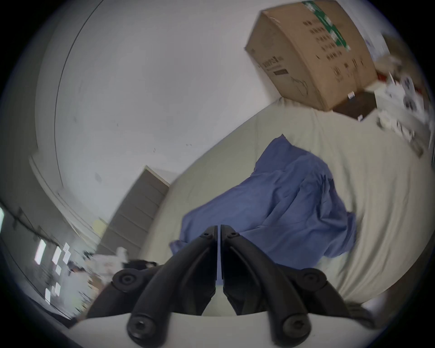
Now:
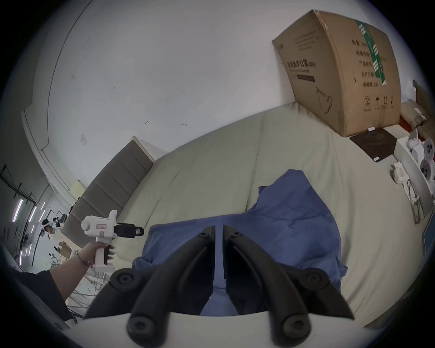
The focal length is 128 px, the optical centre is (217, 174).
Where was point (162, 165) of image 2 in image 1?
[177, 187]
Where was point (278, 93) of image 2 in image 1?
[264, 94]
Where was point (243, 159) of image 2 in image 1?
[245, 159]
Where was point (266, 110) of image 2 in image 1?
[257, 113]
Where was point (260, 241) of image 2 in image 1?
[269, 218]
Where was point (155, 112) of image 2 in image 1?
[160, 140]
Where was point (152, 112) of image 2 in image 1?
[157, 140]
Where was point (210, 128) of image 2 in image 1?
[212, 142]
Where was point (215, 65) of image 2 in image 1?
[202, 85]
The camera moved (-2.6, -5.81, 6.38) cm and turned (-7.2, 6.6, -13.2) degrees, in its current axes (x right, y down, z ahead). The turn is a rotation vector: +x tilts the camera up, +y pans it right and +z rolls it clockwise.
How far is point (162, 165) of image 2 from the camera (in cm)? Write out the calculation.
In image 1: (177, 187)
Lens distortion: small
Corrected for the turn = (177, 187) rotated by (7.2, -6.6, 13.2) degrees = (160, 160)
Parallax in y = 160 - 165 = -5 px, too small to triangulate
Depth ≈ 105.7 cm
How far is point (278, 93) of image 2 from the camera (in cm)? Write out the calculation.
In image 1: (264, 94)
Lens distortion: too large to triangulate
Depth ≈ 76.3 cm
